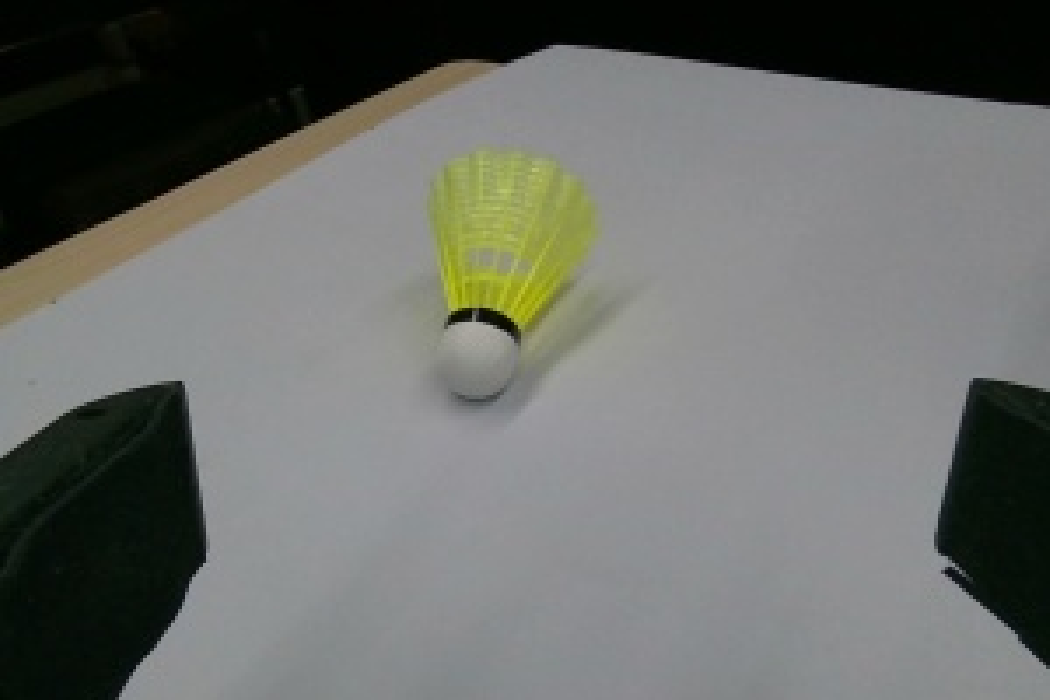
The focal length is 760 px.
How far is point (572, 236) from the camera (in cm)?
27.1
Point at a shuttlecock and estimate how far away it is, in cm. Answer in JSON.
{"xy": [505, 264], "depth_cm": 25.7}
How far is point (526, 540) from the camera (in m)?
0.211
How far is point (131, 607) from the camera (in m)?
0.076
